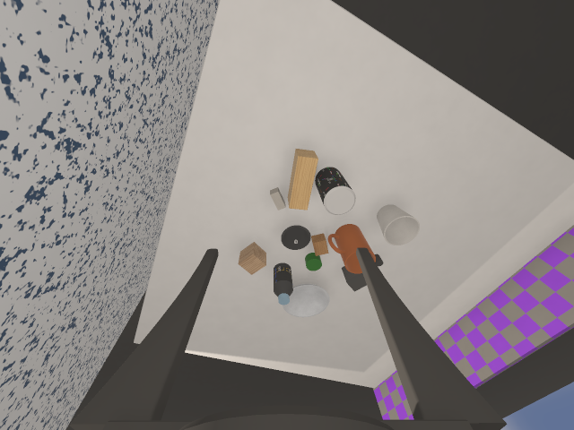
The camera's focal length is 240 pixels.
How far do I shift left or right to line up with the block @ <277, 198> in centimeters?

Around 2.3 centimeters left.

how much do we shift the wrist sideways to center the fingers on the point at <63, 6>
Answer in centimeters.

Estimate: 18.9 centimeters left.

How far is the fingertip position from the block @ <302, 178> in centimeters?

Approximately 37.6 centimeters.

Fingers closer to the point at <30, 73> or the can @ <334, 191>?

Looks like the point at <30, 73>.

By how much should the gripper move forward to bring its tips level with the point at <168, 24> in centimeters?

About 37.0 centimeters, forward only.

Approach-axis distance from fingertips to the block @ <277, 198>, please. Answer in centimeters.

Estimated 38.9 centimeters.

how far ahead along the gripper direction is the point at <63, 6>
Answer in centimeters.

Roughly 14.0 centimeters.

